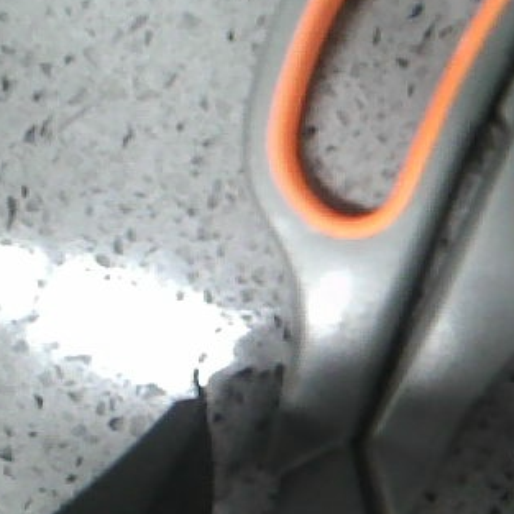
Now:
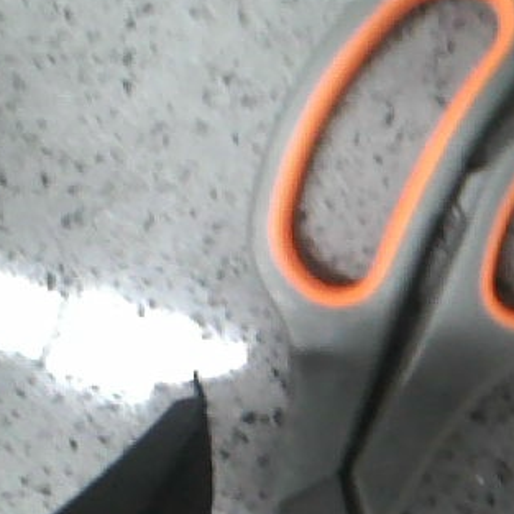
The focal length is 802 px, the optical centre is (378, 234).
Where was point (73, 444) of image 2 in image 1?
[38, 401]
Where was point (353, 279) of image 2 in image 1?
[370, 209]
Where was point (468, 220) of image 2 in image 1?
[510, 139]
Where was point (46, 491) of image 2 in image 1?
[8, 457]
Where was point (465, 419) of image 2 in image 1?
[502, 382]
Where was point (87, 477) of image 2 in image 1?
[54, 438]
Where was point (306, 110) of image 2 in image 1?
out of view
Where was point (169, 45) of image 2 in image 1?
out of view
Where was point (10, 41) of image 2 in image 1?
out of view
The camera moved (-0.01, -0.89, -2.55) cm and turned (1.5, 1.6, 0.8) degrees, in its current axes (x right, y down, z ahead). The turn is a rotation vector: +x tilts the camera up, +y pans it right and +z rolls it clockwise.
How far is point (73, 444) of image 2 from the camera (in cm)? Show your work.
In image 1: (38, 401)
Lens distortion: small
Corrected for the turn = (38, 401) rotated by (-1.5, -1.6, -0.8) degrees = (12, 430)
Shift in x = 12 - 73 = -61 px
Pixels from centre = 12 - 378 = -366 px
Depth = (focal length * move right - pixels from centre * move ahead) / shift = (802 * (-0.01) - (-366) * (-2.55)) / (-61) = (-8.02 - 933.3) / (-61) = -941.32 / (-61) = 15.4 cm
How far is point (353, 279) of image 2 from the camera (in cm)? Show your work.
In image 1: (370, 209)
Lens distortion: small
Corrected for the turn = (370, 209) rotated by (-1.5, -1.6, -0.8) degrees = (347, 230)
Shift in y = 230 - 279 = -49 px
Pixels from centre = 230 - 234 = -4 px
Depth = (focal length * move down - pixels from centre * move ahead) / shift = (802 * (-0.89) - (-4) * (-2.55)) / (-49) = (-713.78 - 10.2) / (-49) = -723.98 / (-49) = 14.8 cm
